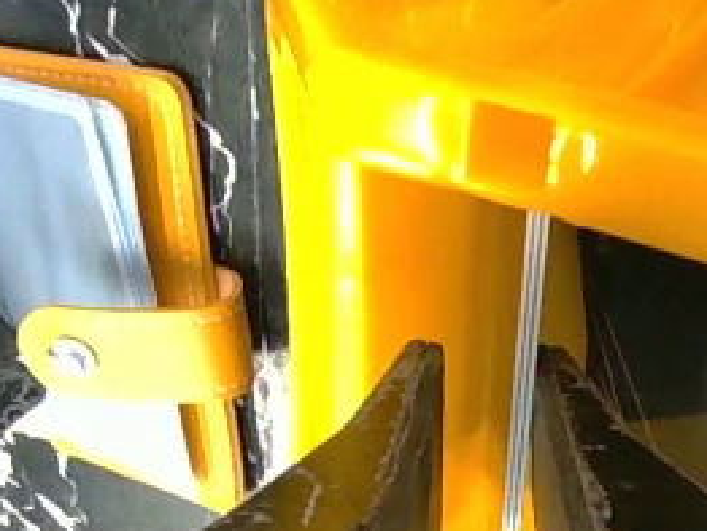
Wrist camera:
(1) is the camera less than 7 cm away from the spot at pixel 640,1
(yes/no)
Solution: no
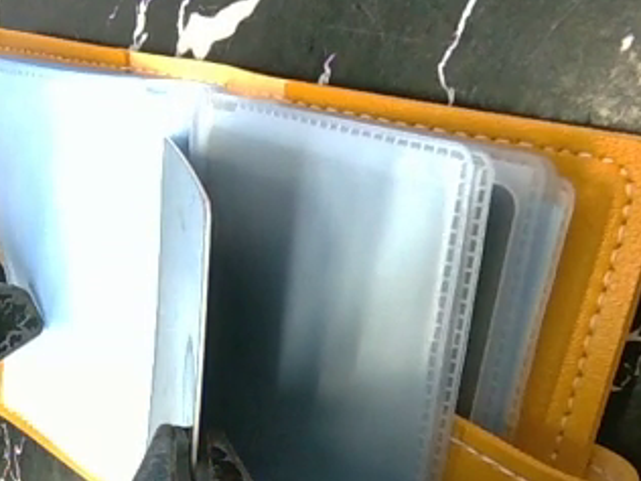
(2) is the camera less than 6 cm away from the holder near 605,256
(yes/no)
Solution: no
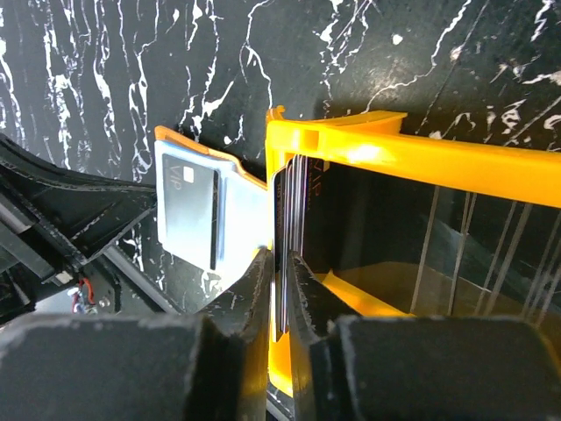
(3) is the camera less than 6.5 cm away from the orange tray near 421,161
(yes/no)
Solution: no
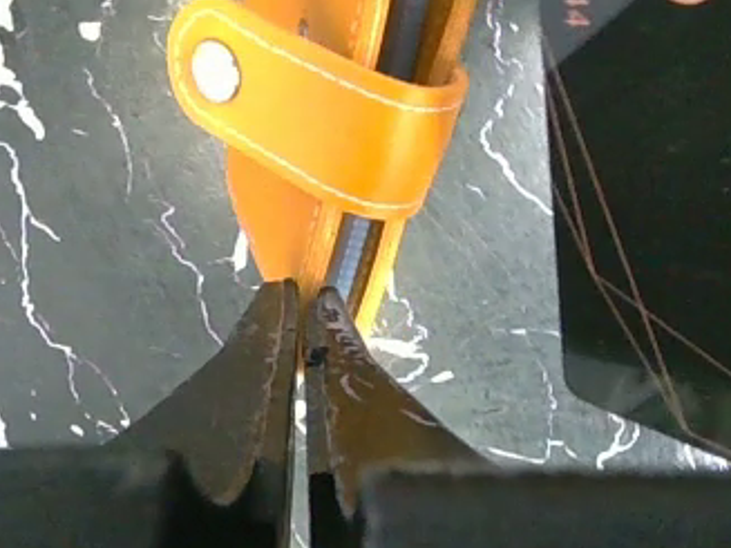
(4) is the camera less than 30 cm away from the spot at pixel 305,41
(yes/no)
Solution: yes
